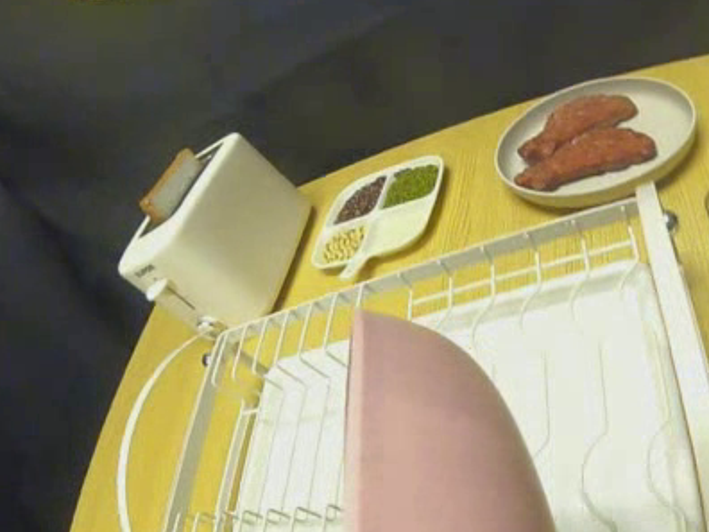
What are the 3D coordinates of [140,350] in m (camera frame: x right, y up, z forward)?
(-0.337, -0.132, 0.863)

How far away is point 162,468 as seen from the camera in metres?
0.590

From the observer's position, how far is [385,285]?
442mm

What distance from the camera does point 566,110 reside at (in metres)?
0.584

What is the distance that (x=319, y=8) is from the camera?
26.98 inches

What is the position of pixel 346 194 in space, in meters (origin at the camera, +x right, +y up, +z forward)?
(-0.013, 0.105, 0.752)

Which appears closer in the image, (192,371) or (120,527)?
(120,527)

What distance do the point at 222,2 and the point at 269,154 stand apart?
10.94 inches

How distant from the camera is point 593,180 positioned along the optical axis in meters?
0.495

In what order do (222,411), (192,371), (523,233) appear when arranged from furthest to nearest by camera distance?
(192,371) → (222,411) → (523,233)

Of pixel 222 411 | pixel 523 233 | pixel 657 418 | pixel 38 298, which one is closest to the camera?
pixel 657 418

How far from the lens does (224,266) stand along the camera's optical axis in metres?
0.605

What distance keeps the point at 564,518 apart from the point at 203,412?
30.0 centimetres

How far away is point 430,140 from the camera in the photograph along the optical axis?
2.555 ft

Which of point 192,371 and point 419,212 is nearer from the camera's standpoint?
point 419,212

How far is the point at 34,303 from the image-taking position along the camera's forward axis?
3.262ft

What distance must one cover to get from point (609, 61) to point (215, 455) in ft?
2.182

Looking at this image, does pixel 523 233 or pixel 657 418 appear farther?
pixel 523 233

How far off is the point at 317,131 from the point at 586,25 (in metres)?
0.395

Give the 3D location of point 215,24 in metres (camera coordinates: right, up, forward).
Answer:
(-0.209, 0.377, 0.727)

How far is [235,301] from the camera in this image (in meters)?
0.620

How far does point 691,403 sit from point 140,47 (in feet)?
2.800

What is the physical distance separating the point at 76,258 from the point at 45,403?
12.53 inches
